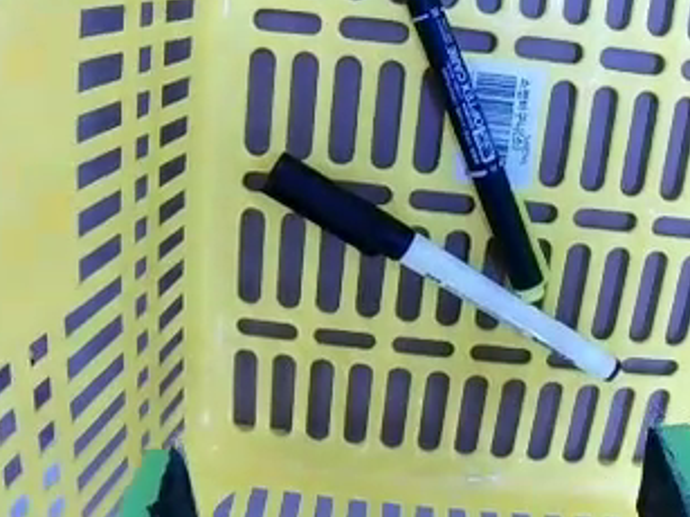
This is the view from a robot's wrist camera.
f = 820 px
foreground pick, the small white barcode label at x=509, y=115 vs the spot at x=95, y=167: spot at x=95, y=167
sensor-to-spot at x=196, y=455 distance (cm): 29.8
the spot at x=302, y=416 range from camera (cm): 29.9
camera range to the spot at x=43, y=142 (cm): 16.7
the small white barcode label at x=509, y=115 to the spot at x=302, y=416 dist (cm): 13.3
range to the spot at x=189, y=37 (cm): 23.6
the spot at x=511, y=302 range from camera (cm): 26.2
